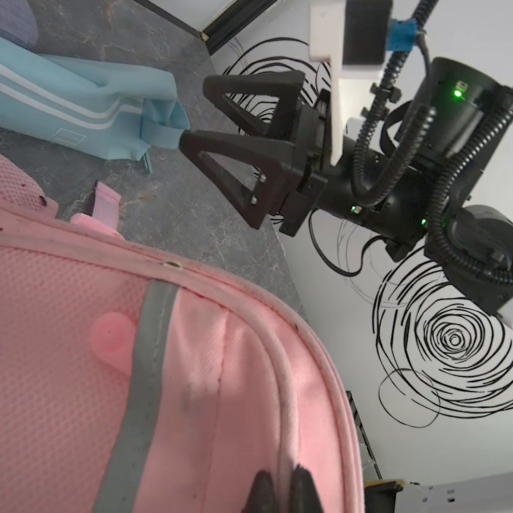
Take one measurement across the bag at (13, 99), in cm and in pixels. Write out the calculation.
Actual size ≈ 6.3 cm
Endpoints: (6, 128), (27, 50)
Size in pixels = sqrt((27 - 6)^2 + (128 - 50)^2) = 81 px
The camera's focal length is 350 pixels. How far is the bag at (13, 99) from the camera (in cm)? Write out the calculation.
Depth = focal length * actual size / size in pixels = 350 * 6.3 / 81 = 27.2 cm
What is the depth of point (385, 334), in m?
0.694
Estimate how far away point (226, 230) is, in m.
0.535
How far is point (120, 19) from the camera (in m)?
0.462
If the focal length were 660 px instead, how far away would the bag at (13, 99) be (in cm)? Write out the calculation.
Depth = focal length * actual size / size in pixels = 660 * 6.3 / 81 = 51.3 cm
